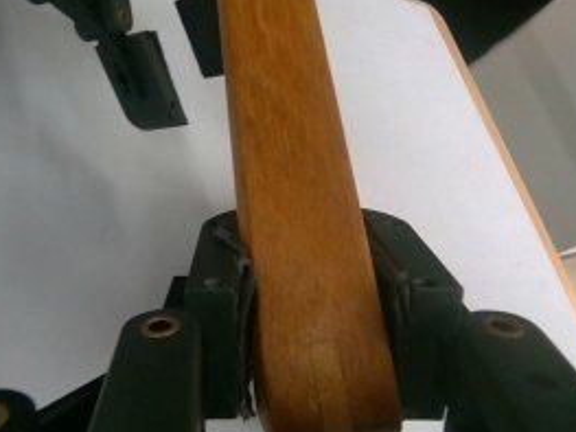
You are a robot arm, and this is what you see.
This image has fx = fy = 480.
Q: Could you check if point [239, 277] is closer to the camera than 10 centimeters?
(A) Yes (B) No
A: (A)
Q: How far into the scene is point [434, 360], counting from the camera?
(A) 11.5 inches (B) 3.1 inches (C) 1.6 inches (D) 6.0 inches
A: (B)
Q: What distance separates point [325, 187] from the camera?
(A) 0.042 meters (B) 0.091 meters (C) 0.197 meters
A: (B)
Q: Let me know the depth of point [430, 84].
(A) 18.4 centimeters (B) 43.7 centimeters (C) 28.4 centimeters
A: (B)
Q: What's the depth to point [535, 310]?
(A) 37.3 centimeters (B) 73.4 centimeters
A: (A)
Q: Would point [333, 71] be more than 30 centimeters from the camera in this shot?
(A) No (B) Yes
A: (B)
